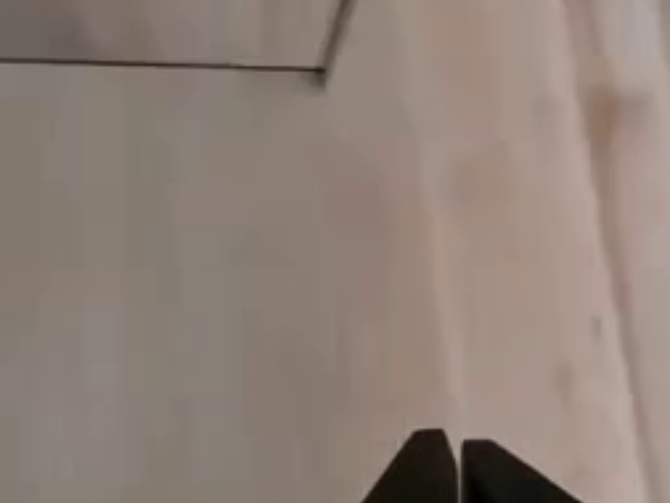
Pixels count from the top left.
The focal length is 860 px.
Is it the case that the spot at (644, 133) is closer to the camera than the spot at (234, 369)? Reply YES or NO. NO.
distance camera the spot at (409, 35) Approximately 43.7 centimeters.
Depth estimate for the spot at (289, 469), please. Approximately 32.0 centimeters.
Range to the spot at (660, 78)? Approximately 45.6 centimeters.
From where this photo was taken, how far away is the spot at (372, 342)? Approximately 38.6 centimeters.
Let me know the depth of the spot at (369, 364). Approximately 38.3 centimeters.
